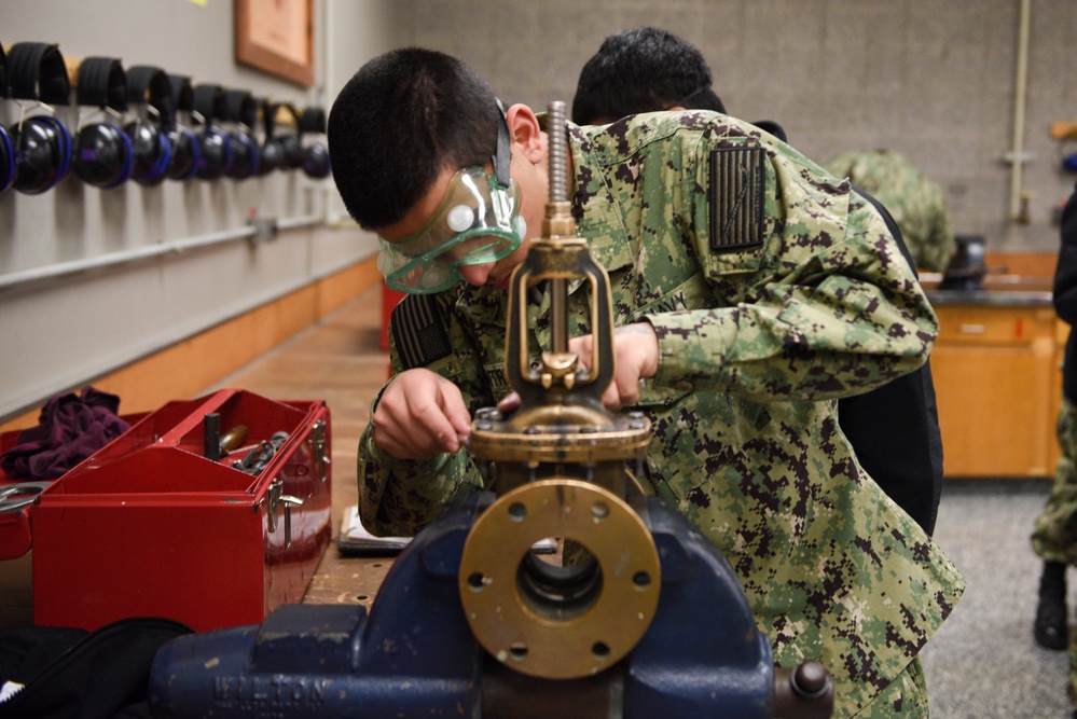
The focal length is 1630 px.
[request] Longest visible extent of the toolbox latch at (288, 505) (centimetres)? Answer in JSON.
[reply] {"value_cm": 8}
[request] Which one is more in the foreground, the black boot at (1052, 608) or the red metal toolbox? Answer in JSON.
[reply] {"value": "red metal toolbox"}
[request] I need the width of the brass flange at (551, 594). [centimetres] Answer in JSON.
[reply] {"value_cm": 16}
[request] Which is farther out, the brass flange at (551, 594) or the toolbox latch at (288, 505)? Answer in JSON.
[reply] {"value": "toolbox latch"}
